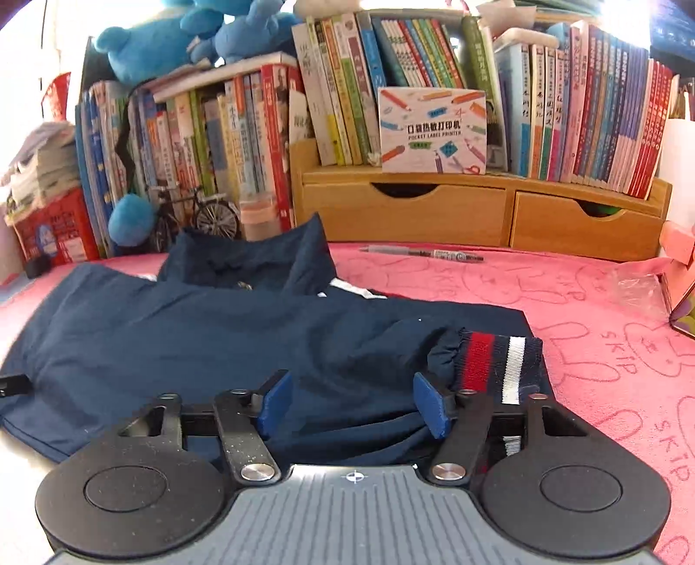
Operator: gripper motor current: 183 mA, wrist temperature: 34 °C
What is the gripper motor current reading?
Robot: 183 mA
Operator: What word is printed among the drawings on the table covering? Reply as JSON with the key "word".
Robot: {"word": "SKIP"}
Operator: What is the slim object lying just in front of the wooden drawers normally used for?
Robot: Writing
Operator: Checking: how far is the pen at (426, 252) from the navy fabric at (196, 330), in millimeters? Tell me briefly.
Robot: My estimate is 244 mm.
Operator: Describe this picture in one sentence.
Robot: A robot gripper faces a dark blue garment lying on a desk with a pink cover, with rows of books, a wooden drawer unit and blue plush toys behind it.
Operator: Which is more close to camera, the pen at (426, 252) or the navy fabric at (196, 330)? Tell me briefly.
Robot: That would be the navy fabric.
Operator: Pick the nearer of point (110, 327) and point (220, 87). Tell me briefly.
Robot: Point (110, 327) is closer.
